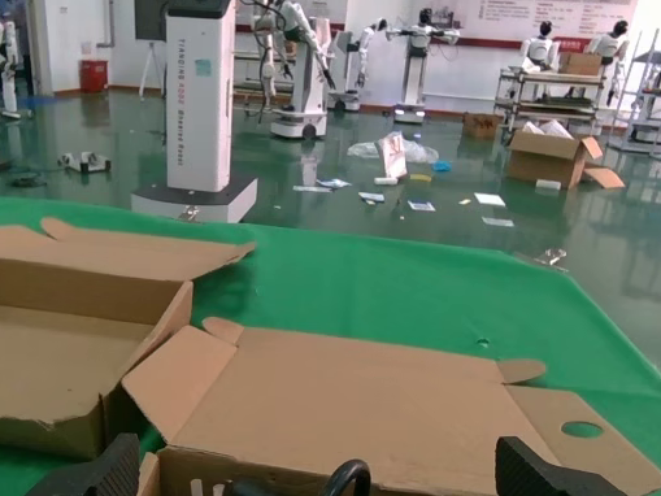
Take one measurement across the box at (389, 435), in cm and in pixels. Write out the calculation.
Actual size ≈ 30.1 cm
Edge pixels: (151, 420), (638, 451)
Apparent size = √((638 − 151)² + (451 − 420)²) = 488 px
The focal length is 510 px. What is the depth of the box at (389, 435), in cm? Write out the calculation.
Distance = focal length × actual size ÷ apparent size = 510 × 30.1 ÷ 488 = 31.5 cm
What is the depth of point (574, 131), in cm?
611.8
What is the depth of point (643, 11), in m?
5.944
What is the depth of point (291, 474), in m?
0.277
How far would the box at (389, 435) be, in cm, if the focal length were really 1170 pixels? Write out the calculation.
Distance = focal length × actual size ÷ apparent size = 1170 × 30.1 ÷ 488 = 72.2 cm
